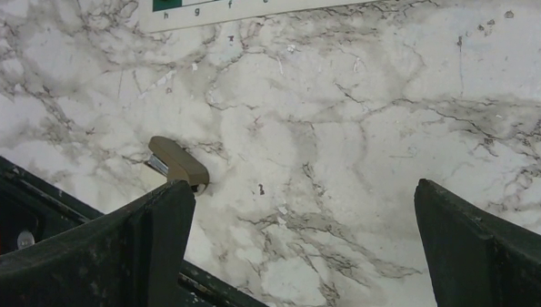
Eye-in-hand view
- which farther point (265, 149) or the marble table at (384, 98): Point (265, 149)
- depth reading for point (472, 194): 26.2 cm
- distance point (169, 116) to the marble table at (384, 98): 21.0 cm
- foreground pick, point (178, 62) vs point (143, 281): Point (143, 281)
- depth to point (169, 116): 39.4 cm
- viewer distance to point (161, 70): 39.7 cm
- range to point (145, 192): 41.2 cm
